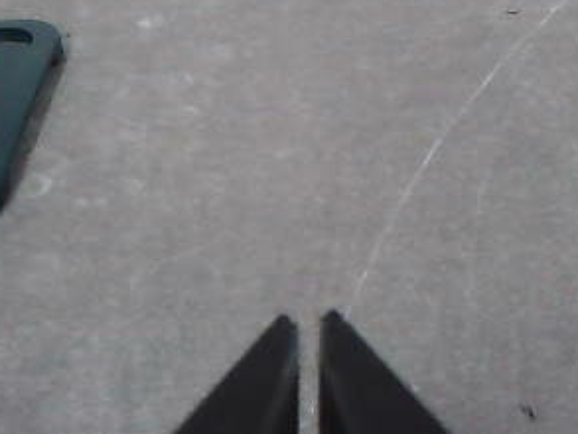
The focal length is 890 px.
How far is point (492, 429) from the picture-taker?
0.824 feet

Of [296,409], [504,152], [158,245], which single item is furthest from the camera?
[504,152]

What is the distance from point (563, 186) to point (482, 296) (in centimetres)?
6.9

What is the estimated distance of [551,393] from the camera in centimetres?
25.9

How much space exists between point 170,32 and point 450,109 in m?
0.151

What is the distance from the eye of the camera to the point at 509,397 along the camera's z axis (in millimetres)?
259

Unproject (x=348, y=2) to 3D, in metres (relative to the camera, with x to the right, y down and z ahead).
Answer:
(0.031, -0.112, 0.458)

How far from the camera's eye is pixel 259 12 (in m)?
0.451

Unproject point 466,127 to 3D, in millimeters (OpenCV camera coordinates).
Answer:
(73, -37, 364)

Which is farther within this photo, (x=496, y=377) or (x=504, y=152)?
(x=504, y=152)

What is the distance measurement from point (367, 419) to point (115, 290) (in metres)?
0.216

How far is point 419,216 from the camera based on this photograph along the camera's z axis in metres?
0.322

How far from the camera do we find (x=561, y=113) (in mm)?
369

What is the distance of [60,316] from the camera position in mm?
291

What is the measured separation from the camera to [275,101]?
0.386m

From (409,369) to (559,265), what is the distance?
0.069 meters

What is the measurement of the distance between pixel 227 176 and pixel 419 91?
0.326 ft

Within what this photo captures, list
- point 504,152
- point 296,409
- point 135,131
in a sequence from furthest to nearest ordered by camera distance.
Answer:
point 135,131 → point 504,152 → point 296,409

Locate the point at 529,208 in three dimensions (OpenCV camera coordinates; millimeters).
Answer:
(87, -3, 322)

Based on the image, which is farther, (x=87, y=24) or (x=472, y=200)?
(x=87, y=24)

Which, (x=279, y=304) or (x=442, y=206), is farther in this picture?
(x=442, y=206)

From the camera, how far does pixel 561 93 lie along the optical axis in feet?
1.250

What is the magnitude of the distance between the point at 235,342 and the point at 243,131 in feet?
0.381
